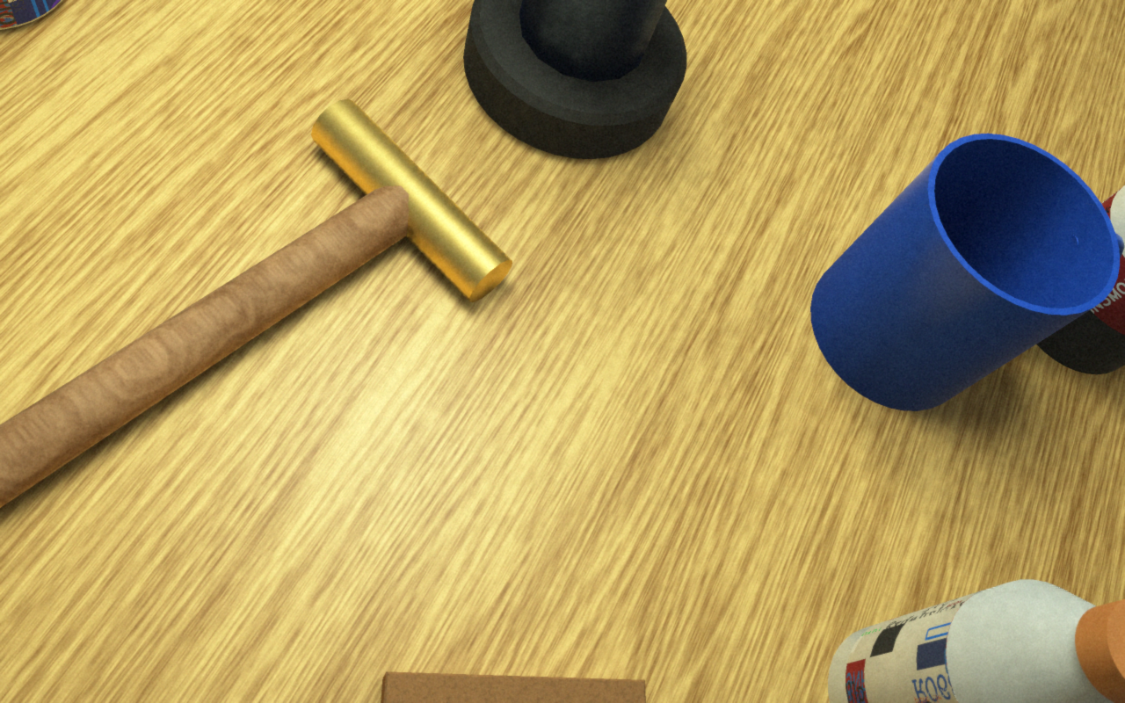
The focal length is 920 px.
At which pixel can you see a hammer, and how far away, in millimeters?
(259, 298), 379 millimeters

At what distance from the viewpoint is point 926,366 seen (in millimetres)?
420

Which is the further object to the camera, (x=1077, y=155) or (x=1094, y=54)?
(x=1094, y=54)

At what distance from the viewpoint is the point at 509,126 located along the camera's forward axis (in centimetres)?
46.8

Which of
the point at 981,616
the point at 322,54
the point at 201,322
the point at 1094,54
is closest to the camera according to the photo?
the point at 981,616

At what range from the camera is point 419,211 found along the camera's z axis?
41.5 centimetres

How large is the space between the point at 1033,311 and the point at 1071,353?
14.6cm

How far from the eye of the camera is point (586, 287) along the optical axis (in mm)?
447

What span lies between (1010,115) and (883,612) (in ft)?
1.113

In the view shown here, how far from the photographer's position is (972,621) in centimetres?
31.0

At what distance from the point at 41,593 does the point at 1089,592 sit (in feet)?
1.489

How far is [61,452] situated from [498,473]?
0.168 metres

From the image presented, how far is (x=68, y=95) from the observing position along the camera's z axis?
0.426m

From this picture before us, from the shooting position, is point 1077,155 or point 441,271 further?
point 1077,155

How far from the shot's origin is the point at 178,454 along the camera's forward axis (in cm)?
36.8

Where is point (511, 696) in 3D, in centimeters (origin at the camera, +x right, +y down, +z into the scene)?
(-1.9, 12.6, 33.7)

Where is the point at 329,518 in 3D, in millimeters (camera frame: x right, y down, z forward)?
(-94, 67, 371)

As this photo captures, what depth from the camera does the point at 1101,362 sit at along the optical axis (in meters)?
0.486
